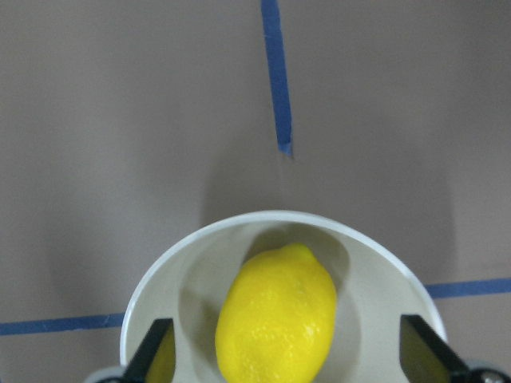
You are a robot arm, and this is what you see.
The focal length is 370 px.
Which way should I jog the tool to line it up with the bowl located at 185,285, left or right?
Left
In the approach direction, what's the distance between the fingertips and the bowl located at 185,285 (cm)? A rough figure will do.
6 cm
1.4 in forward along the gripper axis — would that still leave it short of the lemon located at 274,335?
No
